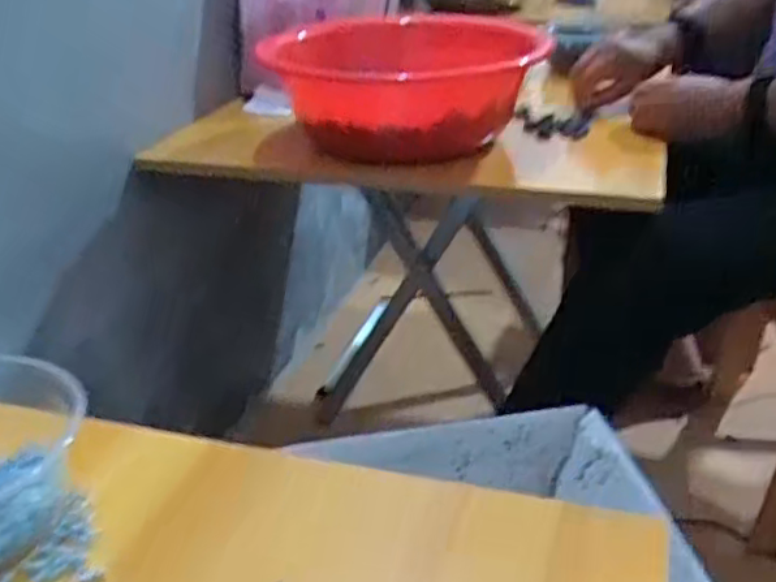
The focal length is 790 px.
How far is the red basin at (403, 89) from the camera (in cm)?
95.3
